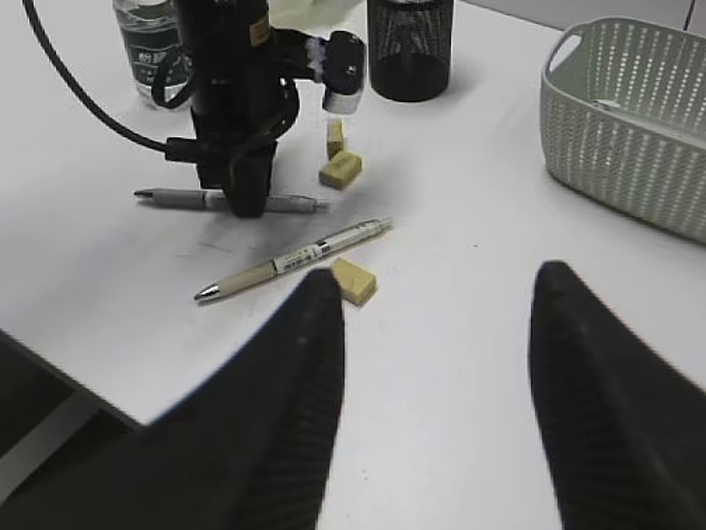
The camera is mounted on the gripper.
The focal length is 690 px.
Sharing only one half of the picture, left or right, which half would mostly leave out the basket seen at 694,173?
left
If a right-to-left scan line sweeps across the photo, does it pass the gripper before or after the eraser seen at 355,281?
before
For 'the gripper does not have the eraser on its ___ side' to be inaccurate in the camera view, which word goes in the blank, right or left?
left
